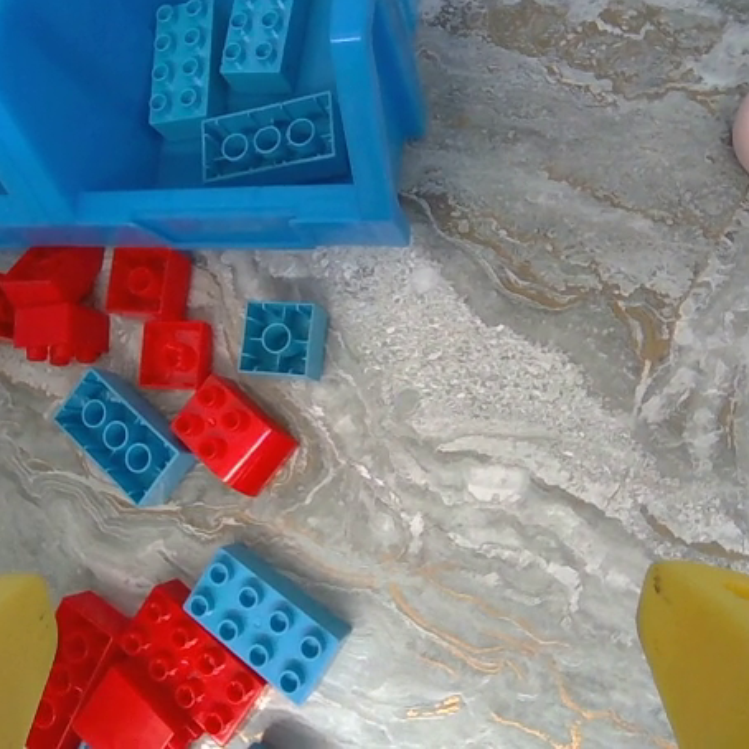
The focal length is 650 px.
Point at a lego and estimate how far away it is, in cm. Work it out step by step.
Pixel: (231, 436)
Edges: (191, 398), (273, 475)
Size in the image = sqrt((273 - 191)^2 + (475 - 398)^2) = 112 px
Real size ≈ 5.0 cm
Distance from the camera = focal length * real size / size in the image = 650 * 5.0 / 112 = 29.0 cm
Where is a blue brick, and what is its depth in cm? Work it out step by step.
Pixel: (108, 418)
Edges: (77, 386), (175, 487)
Size in the image = sqrt((175 - 77)^2 + (487 - 386)^2) = 141 px
Real size ≈ 6.8 cm
Distance from the camera = focal length * real size / size in the image = 650 * 6.8 / 141 = 31.3 cm
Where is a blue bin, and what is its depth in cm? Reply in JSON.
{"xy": [48, 154], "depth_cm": 25.8}
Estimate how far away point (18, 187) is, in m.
0.266
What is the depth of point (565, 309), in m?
0.266
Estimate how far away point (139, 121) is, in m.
0.315
